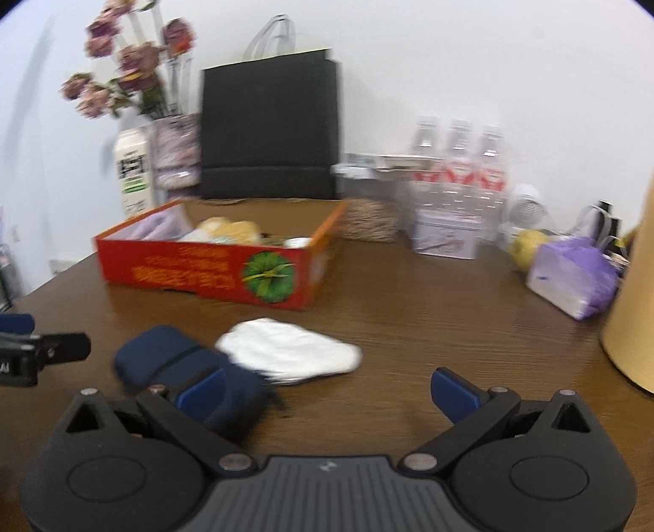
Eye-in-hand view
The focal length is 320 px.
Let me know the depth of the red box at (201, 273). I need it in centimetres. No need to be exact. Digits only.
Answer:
33
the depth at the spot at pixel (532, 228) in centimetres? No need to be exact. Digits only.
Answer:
49
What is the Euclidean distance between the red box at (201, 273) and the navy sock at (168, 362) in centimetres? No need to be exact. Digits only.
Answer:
15
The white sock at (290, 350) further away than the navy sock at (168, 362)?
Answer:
Yes
